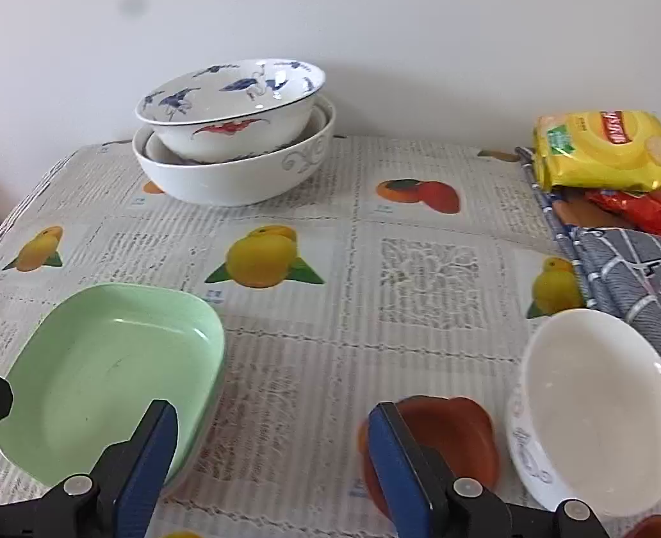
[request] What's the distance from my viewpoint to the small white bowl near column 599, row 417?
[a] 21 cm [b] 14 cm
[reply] [a] 21 cm
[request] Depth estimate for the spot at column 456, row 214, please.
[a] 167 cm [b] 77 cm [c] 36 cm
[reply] [c] 36 cm
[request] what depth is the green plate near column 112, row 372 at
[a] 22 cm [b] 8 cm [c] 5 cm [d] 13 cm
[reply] [a] 22 cm
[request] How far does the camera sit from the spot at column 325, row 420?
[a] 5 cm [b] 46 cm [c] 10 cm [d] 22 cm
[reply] [d] 22 cm
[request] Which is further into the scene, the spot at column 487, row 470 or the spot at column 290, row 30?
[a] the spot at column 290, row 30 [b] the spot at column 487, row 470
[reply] [a] the spot at column 290, row 30
